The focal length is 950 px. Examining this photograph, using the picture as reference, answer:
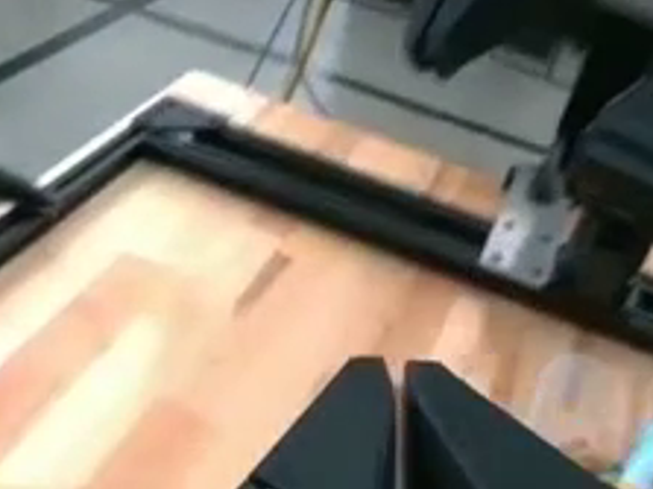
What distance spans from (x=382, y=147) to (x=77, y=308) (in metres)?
0.353

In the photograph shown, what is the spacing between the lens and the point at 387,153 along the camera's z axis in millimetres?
839

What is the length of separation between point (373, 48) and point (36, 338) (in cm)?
283.3

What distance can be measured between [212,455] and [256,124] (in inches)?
15.00

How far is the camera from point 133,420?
1.719 feet

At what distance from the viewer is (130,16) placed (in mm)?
3041

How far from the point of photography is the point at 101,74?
2.654 m

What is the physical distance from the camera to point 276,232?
0.707 m

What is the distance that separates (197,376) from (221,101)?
35.2 cm

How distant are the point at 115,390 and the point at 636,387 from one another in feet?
1.145

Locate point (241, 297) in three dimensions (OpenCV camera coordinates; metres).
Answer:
(-0.057, 0.035, 0.635)

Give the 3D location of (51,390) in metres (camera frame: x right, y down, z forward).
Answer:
(-0.154, 0.081, 0.526)

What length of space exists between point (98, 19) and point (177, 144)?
2.373 metres

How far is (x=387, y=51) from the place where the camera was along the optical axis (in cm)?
326.9

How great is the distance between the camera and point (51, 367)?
54.1cm

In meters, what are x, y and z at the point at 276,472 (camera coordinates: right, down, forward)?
(-0.004, 0.018, 0.076)

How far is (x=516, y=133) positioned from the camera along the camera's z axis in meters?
2.960

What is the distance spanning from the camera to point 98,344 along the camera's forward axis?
56.6 centimetres
